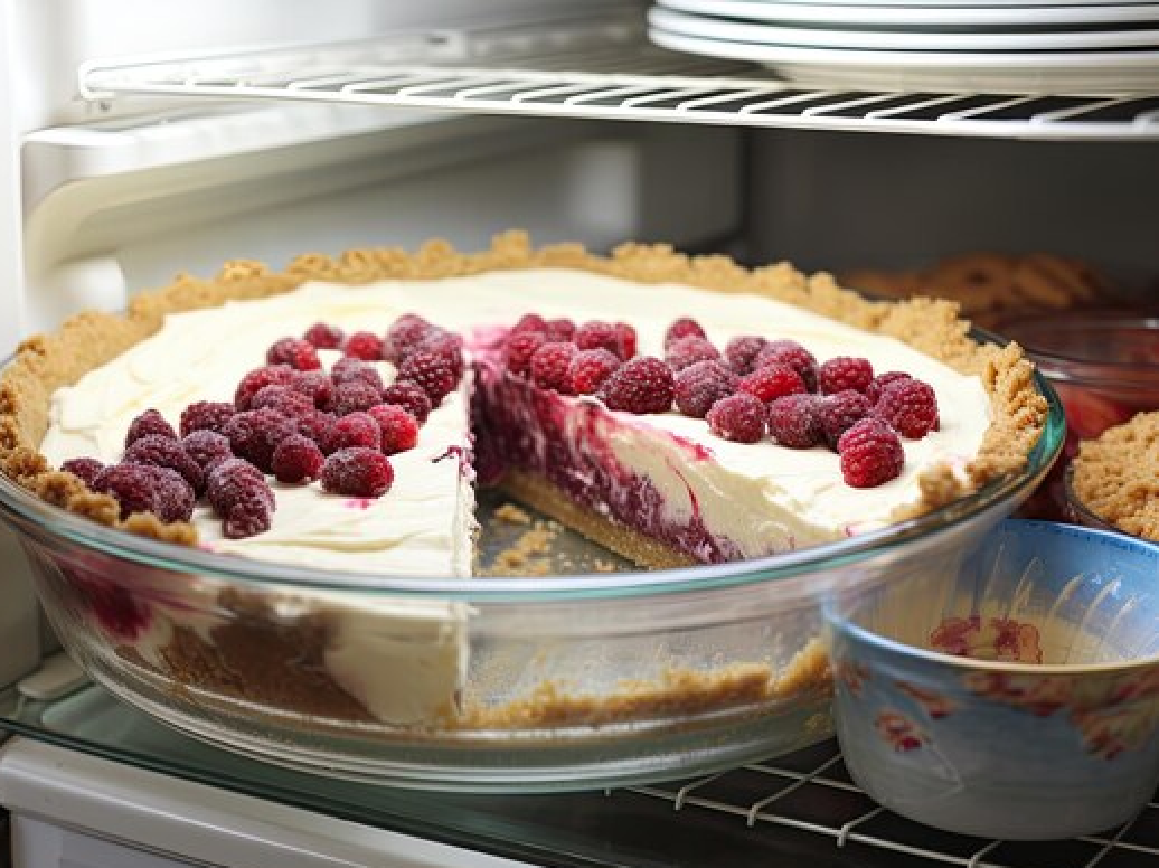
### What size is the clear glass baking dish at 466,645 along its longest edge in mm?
228 millimetres.

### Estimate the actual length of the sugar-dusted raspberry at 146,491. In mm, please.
25 millimetres.

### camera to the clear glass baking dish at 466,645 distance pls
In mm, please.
595 millimetres.

